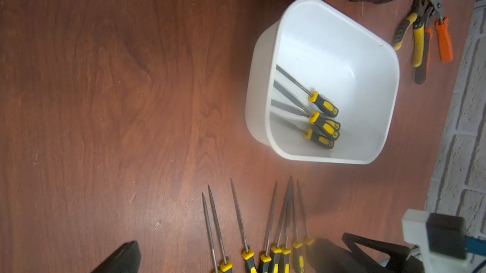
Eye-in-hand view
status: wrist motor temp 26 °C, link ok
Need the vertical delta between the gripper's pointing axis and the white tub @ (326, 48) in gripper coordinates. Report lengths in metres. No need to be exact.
up: 0.07 metres

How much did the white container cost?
Can't tell from the photo.

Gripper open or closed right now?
Open.

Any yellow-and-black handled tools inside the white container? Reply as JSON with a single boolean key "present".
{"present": true}

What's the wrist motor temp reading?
The wrist motor is at 26 °C.

